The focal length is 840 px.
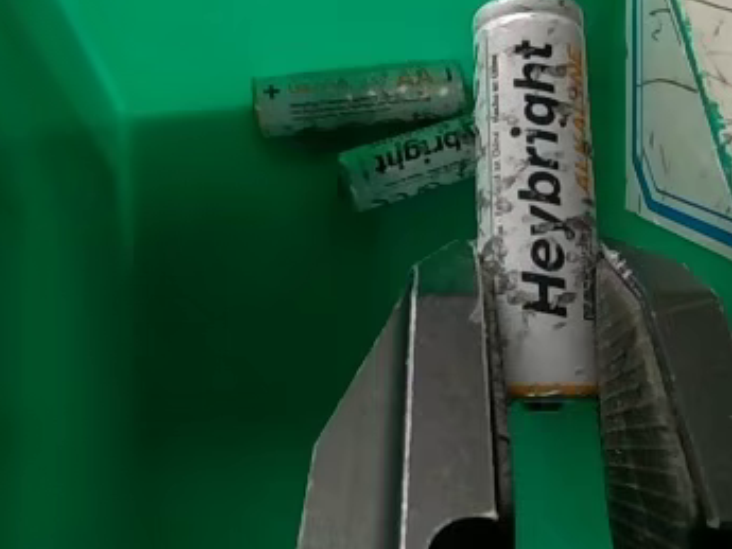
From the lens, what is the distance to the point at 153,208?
18.9 cm

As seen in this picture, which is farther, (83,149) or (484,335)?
(83,149)

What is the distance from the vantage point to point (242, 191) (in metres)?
0.191

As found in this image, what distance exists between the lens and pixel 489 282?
9.0 centimetres

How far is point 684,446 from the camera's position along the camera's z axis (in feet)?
0.203

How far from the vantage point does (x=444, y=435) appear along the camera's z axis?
0.213 feet

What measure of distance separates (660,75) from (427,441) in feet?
0.283

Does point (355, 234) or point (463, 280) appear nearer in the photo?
point (463, 280)

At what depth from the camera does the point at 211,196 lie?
191 mm

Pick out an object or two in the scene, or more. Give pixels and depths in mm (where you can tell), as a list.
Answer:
- green bin (151, 405)
- Heybright battery (533, 219): 96 mm

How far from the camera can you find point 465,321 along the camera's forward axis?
0.076 metres

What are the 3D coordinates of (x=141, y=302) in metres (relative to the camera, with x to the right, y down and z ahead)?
(-0.048, 0.006, 0.182)

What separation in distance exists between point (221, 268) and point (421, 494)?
0.429 feet

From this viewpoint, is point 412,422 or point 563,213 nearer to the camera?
point 412,422

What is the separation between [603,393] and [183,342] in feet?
0.368

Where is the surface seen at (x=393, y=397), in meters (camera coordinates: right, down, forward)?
(0.002, 0.010, 0.069)

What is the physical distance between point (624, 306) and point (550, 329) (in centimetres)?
1.3

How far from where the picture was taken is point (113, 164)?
0.607 ft
